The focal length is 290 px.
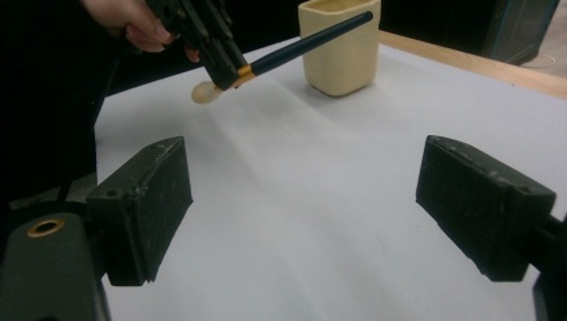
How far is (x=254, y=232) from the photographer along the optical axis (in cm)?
24.6

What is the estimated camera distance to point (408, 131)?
0.323m

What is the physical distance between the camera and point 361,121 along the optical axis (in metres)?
0.351

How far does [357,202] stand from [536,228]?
0.188 metres

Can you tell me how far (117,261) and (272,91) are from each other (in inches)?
15.71

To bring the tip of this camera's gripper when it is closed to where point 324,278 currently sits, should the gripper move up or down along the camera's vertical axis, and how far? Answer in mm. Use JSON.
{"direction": "down", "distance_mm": 77}

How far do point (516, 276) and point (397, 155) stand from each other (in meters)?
0.231

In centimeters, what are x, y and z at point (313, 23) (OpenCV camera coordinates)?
(3.7, -16.7, 35.4)

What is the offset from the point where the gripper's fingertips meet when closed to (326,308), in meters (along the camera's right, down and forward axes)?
(0.020, 0.090, 0.076)

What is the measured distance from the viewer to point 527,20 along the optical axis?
1.519 meters

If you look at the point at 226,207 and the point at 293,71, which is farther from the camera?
the point at 293,71

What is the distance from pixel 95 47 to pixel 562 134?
0.486m

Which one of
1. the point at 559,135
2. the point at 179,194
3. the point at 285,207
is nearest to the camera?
the point at 179,194

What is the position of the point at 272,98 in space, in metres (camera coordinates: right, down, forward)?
(-0.016, -0.091, 0.429)

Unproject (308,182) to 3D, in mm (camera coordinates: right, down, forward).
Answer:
(24, 22, 283)

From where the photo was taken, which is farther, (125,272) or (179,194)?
(179,194)

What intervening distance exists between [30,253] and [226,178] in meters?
0.252

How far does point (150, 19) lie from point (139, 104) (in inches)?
9.70

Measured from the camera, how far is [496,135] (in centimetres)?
29.7

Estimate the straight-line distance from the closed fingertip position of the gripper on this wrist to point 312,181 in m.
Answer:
0.173

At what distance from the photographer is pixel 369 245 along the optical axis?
22.1 centimetres

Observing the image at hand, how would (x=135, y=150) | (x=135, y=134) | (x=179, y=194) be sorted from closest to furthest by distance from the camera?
(x=179, y=194)
(x=135, y=150)
(x=135, y=134)

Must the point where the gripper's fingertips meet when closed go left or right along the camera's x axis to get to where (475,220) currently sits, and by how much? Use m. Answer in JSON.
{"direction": "right", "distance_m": 0.043}

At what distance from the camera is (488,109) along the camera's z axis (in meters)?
0.334

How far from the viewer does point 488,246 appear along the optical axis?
2.90 inches

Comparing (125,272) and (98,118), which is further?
(98,118)

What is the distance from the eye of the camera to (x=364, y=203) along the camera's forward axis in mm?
253
